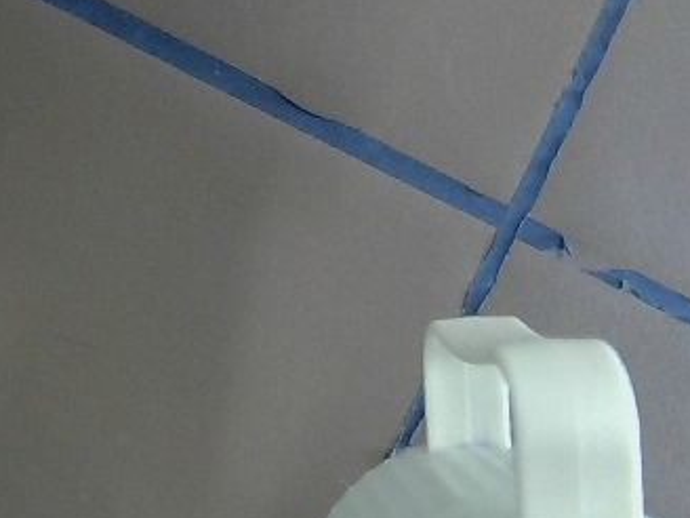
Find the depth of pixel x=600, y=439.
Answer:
154 millimeters.
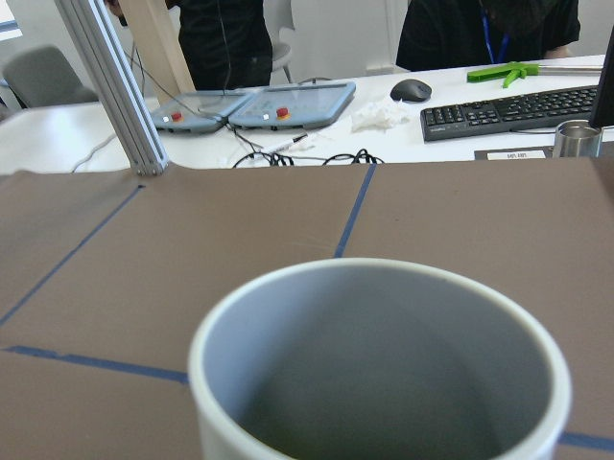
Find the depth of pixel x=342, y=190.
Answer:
634 millimeters.
